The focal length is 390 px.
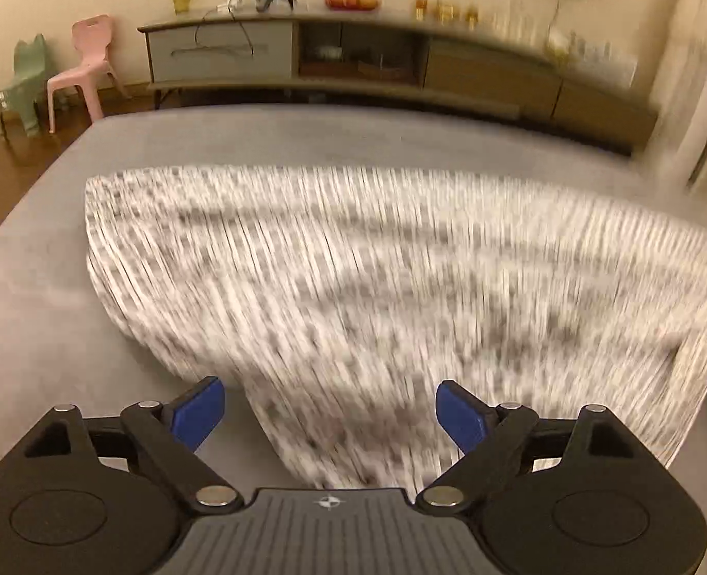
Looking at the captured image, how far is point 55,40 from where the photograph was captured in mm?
1290

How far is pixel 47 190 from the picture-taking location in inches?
13.14

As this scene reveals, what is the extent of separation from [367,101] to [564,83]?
84.8 centimetres

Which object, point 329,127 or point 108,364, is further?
point 329,127

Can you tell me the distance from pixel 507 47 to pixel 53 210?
151.7cm

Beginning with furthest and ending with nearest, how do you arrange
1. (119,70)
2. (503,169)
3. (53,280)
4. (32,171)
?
1. (119,70)
2. (32,171)
3. (503,169)
4. (53,280)

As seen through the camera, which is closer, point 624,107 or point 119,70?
point 624,107

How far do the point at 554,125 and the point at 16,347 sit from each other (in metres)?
1.838

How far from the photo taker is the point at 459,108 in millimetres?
1486

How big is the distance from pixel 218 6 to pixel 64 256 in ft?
4.963

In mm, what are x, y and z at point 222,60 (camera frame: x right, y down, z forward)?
(-491, -885, 1263)

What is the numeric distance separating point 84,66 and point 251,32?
3.048 feet

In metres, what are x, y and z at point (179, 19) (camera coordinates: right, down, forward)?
(-0.661, -1.065, 1.156)

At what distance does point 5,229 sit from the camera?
0.287 meters

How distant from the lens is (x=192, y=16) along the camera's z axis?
1182 millimetres

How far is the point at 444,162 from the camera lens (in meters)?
0.414

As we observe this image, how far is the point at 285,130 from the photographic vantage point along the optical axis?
0.433 m

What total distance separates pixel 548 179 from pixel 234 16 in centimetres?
130.9

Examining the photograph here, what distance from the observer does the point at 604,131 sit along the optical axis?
1.377m

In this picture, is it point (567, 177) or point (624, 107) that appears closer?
point (567, 177)

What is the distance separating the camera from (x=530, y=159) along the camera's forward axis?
1.471 feet

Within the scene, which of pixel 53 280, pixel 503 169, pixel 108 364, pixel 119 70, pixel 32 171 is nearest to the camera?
pixel 108 364

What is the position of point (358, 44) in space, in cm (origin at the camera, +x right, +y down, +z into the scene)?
(3.4, -101.7, 140.5)
